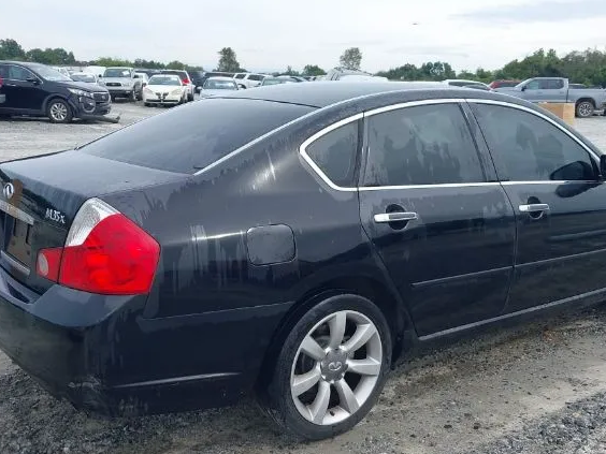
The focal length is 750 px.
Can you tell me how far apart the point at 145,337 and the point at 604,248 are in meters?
2.89

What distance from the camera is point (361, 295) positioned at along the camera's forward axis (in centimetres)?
340

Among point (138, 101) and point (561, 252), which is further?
point (138, 101)

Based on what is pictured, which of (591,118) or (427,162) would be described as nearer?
(427,162)

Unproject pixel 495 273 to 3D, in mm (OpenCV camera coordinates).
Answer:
(997, 239, 3848)

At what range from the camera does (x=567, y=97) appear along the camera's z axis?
31809mm

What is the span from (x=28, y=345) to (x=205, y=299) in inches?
29.3

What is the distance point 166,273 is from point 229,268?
9.9 inches

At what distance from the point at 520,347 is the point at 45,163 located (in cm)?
287

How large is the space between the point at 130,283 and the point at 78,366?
0.36m

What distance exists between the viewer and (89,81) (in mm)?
27884

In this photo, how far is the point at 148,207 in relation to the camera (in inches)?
115

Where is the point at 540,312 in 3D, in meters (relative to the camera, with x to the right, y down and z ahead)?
(1.35, 0.49, 4.21)

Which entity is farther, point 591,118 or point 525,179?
point 591,118

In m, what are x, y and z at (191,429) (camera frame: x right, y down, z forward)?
(-0.52, 0.94, 3.53)

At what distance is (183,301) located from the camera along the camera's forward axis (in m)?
2.91

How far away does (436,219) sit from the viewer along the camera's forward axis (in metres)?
3.57

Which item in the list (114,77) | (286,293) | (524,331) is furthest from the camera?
(114,77)

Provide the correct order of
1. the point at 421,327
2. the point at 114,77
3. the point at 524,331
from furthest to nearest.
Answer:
the point at 114,77
the point at 524,331
the point at 421,327

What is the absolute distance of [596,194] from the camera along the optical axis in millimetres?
4408

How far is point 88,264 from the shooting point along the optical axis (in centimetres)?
286

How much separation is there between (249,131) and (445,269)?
45.2 inches

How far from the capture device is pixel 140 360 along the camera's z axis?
288cm
